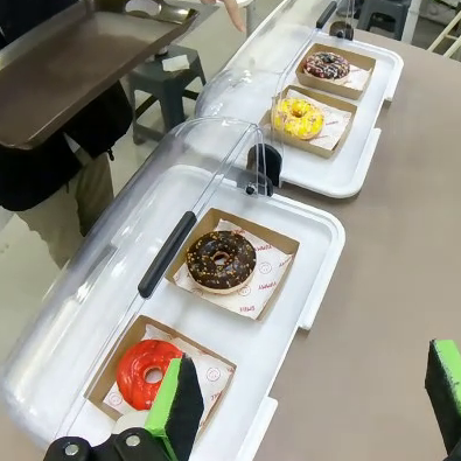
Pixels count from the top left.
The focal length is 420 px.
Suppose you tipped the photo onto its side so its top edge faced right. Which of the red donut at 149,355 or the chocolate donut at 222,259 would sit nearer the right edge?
the chocolate donut
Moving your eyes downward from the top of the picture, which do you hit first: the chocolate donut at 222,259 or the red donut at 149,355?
the chocolate donut
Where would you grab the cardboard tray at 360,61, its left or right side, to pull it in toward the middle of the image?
left
